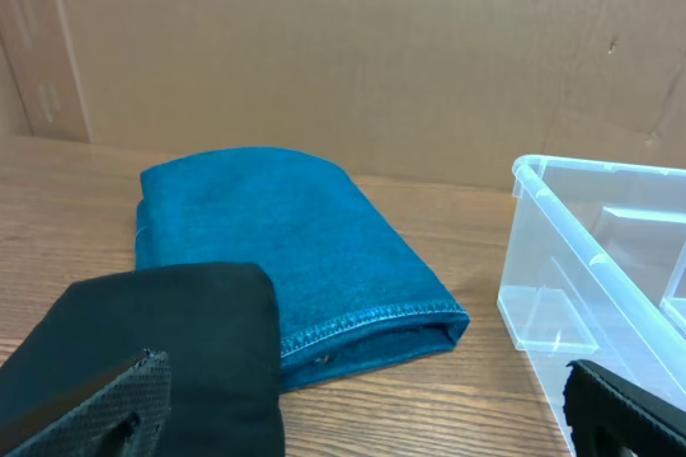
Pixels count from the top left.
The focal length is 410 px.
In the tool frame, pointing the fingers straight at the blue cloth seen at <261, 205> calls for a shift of 9.9 centimetres left and 7.7 centimetres down.
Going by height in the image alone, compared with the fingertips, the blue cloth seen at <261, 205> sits higher.
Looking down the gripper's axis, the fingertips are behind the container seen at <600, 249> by 12.4 centimetres.
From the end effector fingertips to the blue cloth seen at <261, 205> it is 31.2 centimetres.
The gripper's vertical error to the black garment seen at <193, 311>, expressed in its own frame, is 7.0 centimetres down.
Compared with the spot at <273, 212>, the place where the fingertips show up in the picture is lower.
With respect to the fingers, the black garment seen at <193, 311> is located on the left.
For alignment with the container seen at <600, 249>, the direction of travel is right.
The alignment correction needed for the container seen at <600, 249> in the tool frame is 12.7 centimetres right and 3.5 centimetres down.
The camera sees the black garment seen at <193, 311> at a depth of 22.9 centimetres.
